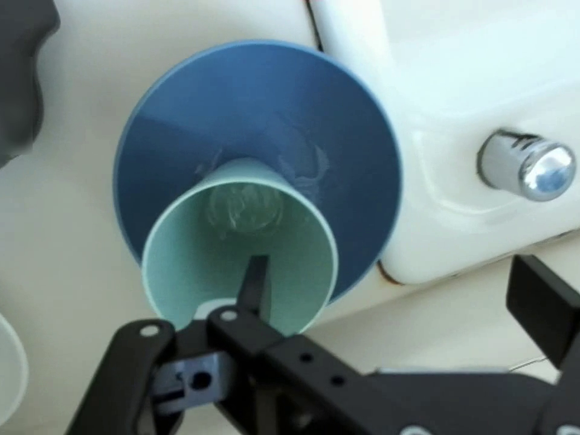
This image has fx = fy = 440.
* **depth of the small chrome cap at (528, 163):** 28 cm
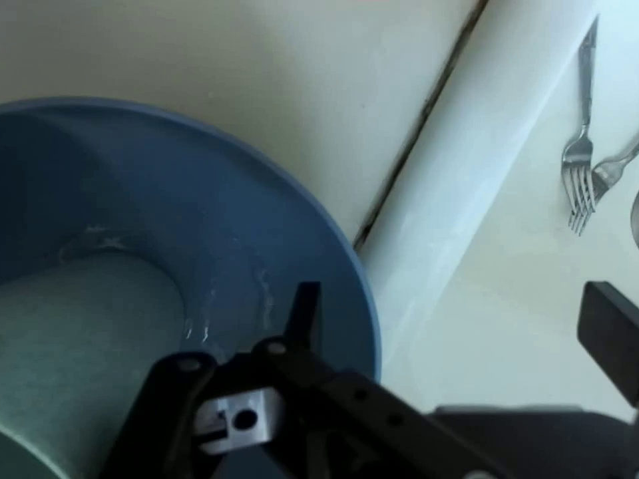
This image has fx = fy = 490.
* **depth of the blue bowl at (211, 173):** 19 cm
